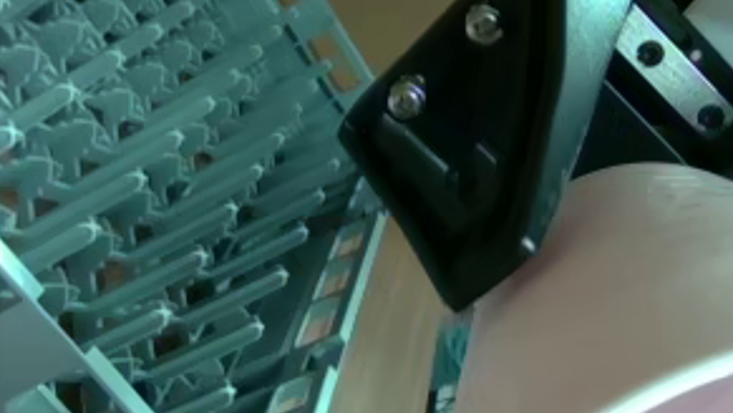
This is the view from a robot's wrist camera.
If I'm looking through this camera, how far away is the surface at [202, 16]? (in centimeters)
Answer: Close to 66.9 cm.
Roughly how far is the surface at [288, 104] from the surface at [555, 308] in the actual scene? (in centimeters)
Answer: They're about 60.1 cm apart.
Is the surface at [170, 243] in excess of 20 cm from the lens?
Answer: Yes.
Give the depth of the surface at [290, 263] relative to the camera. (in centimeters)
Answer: Around 58.4 cm.
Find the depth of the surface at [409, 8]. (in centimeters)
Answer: That's 88.9 cm.
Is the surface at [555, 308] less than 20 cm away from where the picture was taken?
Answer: Yes.
